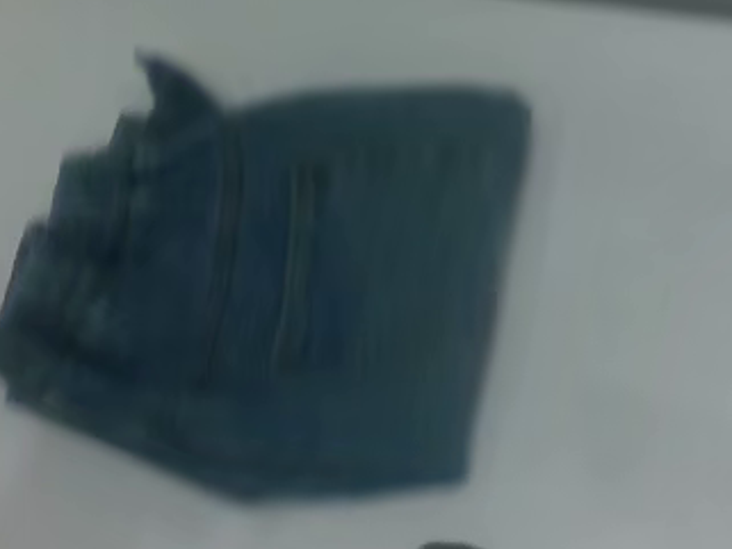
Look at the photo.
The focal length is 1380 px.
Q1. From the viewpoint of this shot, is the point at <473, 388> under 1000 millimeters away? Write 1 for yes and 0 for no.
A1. 1

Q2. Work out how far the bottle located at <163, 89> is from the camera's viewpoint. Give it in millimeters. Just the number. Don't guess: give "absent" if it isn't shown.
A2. absent

